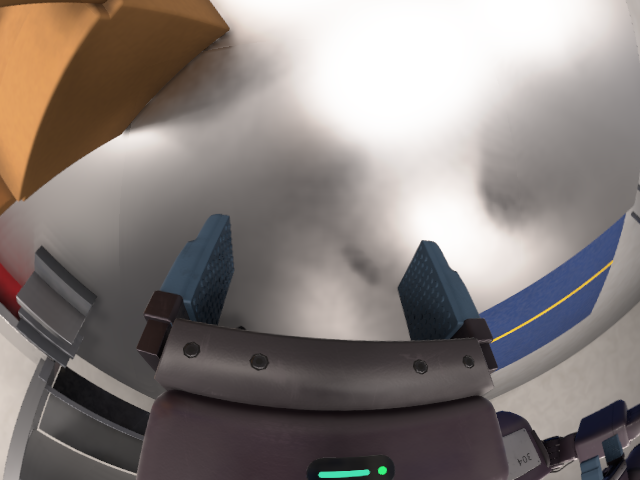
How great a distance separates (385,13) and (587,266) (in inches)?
120.25

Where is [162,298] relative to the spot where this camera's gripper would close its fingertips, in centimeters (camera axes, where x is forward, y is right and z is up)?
(-6.1, -5.3, -1.0)

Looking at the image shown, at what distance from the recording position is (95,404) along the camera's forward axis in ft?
2.35

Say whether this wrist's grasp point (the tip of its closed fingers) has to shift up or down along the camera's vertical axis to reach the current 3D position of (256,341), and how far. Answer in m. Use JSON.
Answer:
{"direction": "down", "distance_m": 0.018}

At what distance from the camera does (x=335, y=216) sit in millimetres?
253

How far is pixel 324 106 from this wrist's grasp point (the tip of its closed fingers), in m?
0.13

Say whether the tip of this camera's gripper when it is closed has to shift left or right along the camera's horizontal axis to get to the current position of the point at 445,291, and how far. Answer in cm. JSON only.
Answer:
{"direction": "right", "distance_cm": 5.0}

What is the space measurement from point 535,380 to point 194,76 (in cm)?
755.1

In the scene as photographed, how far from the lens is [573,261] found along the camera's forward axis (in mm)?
1505

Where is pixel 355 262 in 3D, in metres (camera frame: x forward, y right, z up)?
(0.292, 0.041, -0.026)

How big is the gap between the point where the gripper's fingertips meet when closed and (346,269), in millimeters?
172

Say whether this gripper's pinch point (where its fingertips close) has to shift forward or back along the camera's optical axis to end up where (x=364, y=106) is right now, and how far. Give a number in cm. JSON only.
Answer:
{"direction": "forward", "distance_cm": 5.5}

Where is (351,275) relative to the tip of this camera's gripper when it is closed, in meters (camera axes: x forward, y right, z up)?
(0.174, 0.036, -0.034)

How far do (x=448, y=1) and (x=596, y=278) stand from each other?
3.59 metres

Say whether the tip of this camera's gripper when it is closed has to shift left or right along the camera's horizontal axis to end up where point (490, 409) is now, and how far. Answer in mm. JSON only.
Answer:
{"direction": "right", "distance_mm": 46}

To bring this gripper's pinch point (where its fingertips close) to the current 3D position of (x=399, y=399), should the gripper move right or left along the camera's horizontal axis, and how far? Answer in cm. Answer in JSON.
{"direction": "right", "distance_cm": 1.8}

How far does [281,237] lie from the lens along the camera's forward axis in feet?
0.88

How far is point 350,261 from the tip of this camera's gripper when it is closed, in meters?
0.16

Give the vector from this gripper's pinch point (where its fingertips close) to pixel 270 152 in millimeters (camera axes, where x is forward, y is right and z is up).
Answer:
(80, -45, 84)

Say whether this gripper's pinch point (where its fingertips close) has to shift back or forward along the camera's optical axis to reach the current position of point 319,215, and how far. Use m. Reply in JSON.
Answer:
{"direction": "forward", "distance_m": 0.121}
